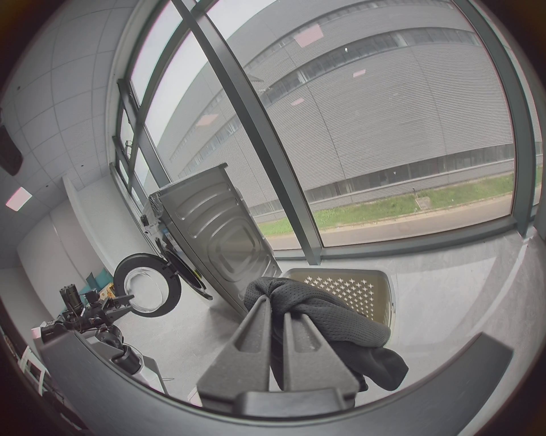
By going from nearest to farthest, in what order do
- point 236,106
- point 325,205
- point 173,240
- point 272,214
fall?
point 173,240 < point 236,106 < point 325,205 < point 272,214

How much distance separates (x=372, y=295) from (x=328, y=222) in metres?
0.543

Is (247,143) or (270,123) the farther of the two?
(247,143)

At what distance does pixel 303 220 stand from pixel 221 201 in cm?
46.3

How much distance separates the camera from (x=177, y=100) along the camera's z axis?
35.92 inches

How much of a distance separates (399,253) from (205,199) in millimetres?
1045

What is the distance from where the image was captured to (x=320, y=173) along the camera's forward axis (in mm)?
753

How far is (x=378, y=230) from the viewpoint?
0.744 m

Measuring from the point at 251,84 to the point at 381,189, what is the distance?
893 mm

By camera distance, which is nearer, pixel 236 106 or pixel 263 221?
pixel 236 106

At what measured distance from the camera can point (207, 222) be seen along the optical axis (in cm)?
57.7

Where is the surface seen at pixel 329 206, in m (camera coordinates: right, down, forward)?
(0.323, -0.064, 0.832)

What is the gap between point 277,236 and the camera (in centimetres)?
114.9

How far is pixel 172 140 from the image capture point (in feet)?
3.921

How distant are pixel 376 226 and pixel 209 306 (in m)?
1.245

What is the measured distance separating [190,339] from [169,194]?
3.357 feet

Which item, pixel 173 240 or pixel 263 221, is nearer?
pixel 173 240

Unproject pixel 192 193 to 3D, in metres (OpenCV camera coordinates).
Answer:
(-0.324, -0.096, 0.544)

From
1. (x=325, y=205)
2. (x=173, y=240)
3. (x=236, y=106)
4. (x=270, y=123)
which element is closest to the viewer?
(x=173, y=240)

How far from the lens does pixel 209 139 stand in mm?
978

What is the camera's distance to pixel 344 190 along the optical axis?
73.9 centimetres

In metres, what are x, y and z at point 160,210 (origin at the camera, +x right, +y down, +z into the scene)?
(-0.392, -0.024, 0.434)

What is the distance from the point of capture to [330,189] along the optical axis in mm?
778
